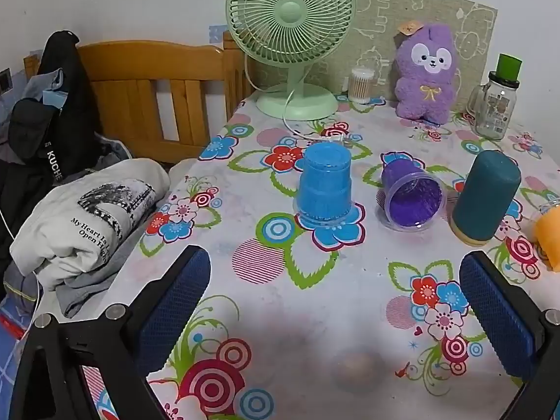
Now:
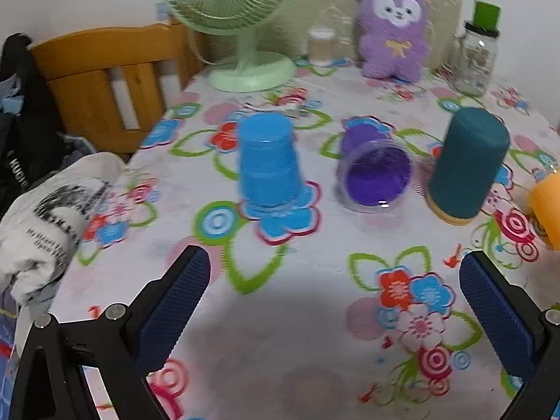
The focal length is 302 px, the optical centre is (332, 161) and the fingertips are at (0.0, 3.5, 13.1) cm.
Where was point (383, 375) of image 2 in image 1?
[415, 356]
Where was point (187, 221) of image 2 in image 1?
[250, 226]
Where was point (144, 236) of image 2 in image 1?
[208, 235]
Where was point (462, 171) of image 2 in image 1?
[482, 201]
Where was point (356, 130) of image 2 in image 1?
[395, 163]
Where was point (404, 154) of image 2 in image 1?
[437, 185]
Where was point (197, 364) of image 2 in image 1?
[260, 344]
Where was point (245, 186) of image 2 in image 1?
[305, 202]
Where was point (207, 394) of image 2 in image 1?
[267, 369]
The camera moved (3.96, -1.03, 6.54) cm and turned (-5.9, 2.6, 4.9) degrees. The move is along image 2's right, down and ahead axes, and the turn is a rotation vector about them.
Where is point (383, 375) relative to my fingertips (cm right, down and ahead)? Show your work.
Match in image 1: (415, 356)
Lens distortion: large, but it has little effect on this depth
Corrected for the turn = (415, 356) rotated by (5.9, -2.6, -4.9) degrees = (410, 306)
Parallax in y = 306 − 375 = -69 px
Pixels from centre = 306 − 161 = 145 px
Depth = (focal length × move down − pixels from centre × move ahead) / parallax = (302 × (-1.03) − 145 × 6.54) / (-69) = (-311.06 − 948.3) / (-69) = -1259.36 / (-69) = 18.3 cm
Right of the camera ≈ 3.8 cm
Down from the camera ≈ 16.1 cm
From the fingertips = (right, down, depth) − fingertips = (3.8, 16.1, 18.3) − (0.0, 3.5, 13.1) = (3.8, 12.6, 5.2) cm
Between the fingers? no
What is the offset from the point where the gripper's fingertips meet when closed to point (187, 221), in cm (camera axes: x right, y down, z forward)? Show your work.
Match in image 1: (250, 226)
Lens distortion: too large to triangulate
Depth ≈ 27.7 cm
Right of the camera ≈ -14.8 cm
Down from the camera ≈ 6.0 cm
From the fingertips = (right, down, depth) − fingertips = (-14.8, 6.0, 27.7) − (0.0, 3.5, 13.1) = (-14.8, 2.5, 14.6) cm
Between the fingers? no
